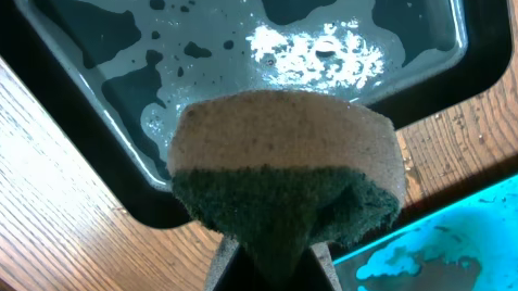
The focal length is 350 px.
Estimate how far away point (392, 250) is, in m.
0.335
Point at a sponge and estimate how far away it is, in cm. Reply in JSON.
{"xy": [287, 168], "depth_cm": 7.3}
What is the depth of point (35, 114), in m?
0.240
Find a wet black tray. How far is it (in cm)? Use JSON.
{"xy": [446, 17], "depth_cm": 24.2}
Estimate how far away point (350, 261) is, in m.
0.334
